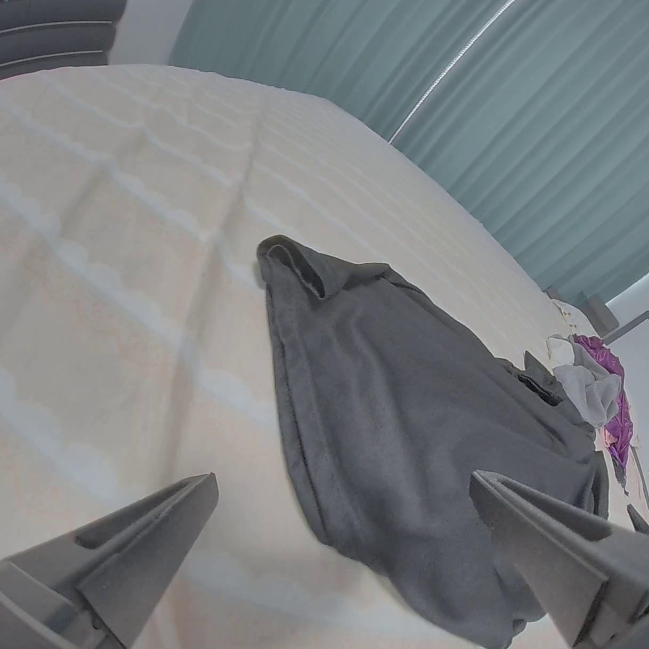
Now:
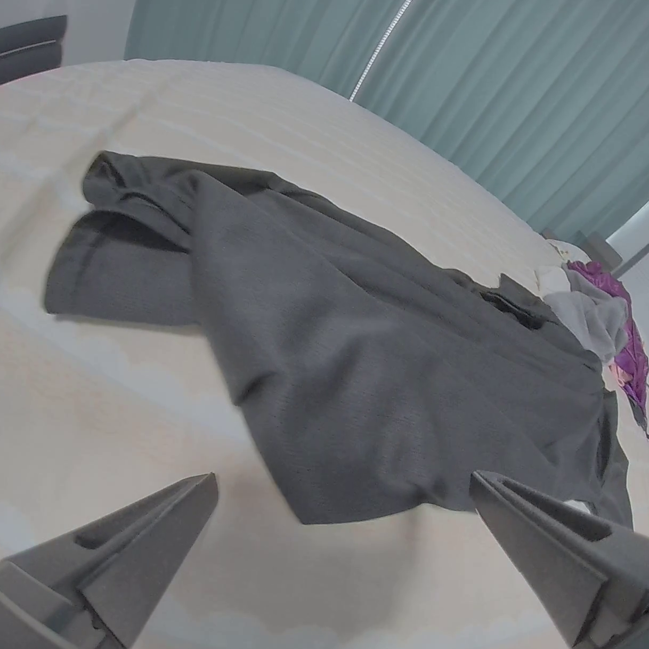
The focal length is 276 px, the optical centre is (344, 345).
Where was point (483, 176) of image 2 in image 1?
[500, 231]
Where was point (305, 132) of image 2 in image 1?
[382, 199]
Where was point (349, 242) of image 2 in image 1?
[449, 342]
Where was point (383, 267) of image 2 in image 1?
[472, 367]
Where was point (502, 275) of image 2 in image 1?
[526, 353]
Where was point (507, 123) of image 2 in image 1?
[531, 186]
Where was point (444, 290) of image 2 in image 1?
[503, 382]
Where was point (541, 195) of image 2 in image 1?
[551, 256]
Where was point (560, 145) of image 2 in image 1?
[576, 212]
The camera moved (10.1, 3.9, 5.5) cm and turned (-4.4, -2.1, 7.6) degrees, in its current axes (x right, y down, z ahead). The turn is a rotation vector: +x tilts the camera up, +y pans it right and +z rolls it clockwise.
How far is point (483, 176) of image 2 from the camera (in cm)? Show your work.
Match in image 1: (500, 231)
Lens distortion: too large to triangulate
Depth ≈ 123.2 cm
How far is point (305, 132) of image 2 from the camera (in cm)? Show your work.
Match in image 1: (382, 199)
Lens distortion: too large to triangulate
Depth ≈ 34.9 cm
